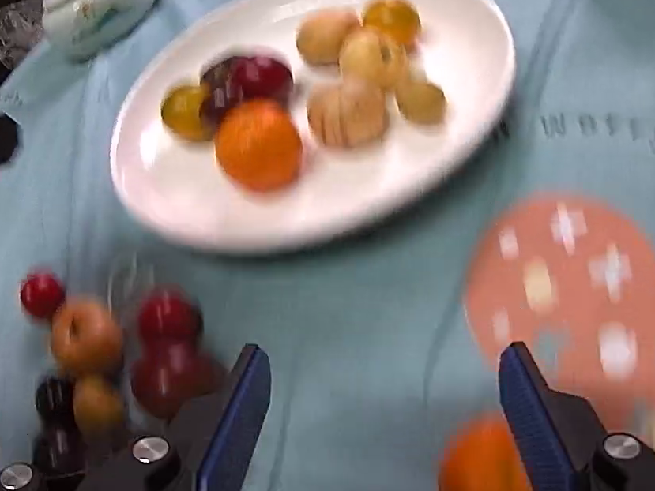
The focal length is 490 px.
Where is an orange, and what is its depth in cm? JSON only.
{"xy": [255, 144], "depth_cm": 23.1}
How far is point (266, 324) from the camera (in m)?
0.218
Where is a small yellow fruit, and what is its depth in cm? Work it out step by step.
Pixel: (369, 55)
Endpoints: (341, 48), (407, 69)
Size in pixels = √((407 - 341)² + (69 - 48)²) = 69 px
Actual size ≈ 3.9 cm
Distance from the camera = focal length × actual size / size in pixels = 490 × 3.9 / 69 = 27.7 cm
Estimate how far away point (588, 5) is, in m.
0.305
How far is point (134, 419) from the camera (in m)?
0.202
